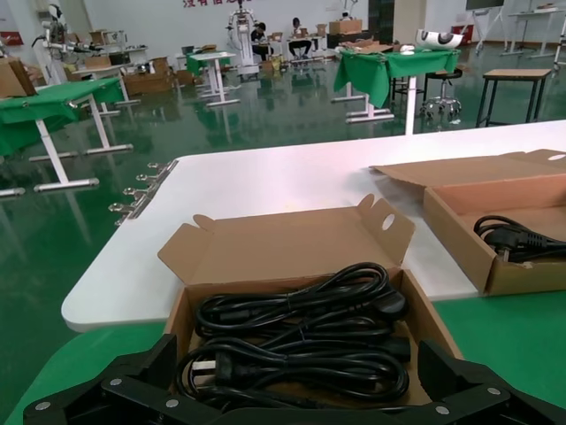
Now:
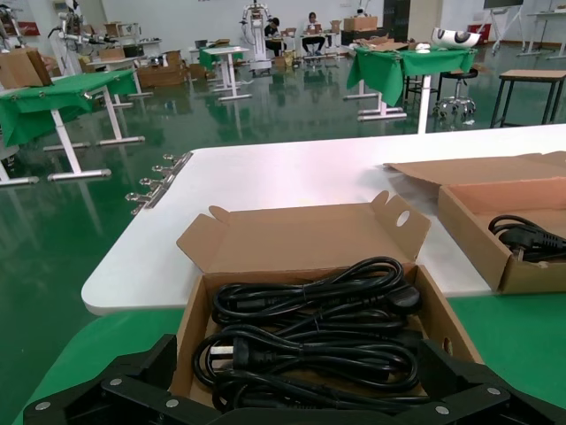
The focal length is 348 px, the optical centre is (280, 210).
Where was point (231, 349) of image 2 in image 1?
[213, 364]
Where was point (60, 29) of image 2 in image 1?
[44, 38]
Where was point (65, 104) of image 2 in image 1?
[50, 113]
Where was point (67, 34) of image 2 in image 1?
[51, 42]
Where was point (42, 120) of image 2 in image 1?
[27, 131]
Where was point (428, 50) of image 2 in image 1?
[412, 51]
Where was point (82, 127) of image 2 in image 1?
[69, 136]
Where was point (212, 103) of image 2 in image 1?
[201, 108]
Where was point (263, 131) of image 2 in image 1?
[252, 136]
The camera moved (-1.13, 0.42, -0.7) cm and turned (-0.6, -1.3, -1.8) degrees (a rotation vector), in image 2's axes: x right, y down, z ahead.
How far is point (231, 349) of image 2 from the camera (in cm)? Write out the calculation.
In image 1: (213, 364)
Lens distortion: small
With the camera's turn undone = (213, 364) rotated by (0.6, 1.3, 1.8) degrees = (217, 357)
Parallax in x = 217 - 231 = -14 px
Pixels from centre = 217 - 280 = -63 px
Depth = (focal length * move right - pixels from centre * move ahead) / parallax = (348 * (-1.13) - (-63) * (-0.7)) / (-14) = (-393.24 - 44.1) / (-14) = -437.34 / (-14) = 31.2 cm
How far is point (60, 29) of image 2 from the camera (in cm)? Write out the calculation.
In image 1: (44, 38)
Lens distortion: small
With the camera's turn undone = (44, 38) rotated by (0.6, 1.3, 1.8) degrees = (60, 29)
Parallax in x = 60 - 60 = 0 px, too small to triangulate
Depth by eye ~ 429.9 cm
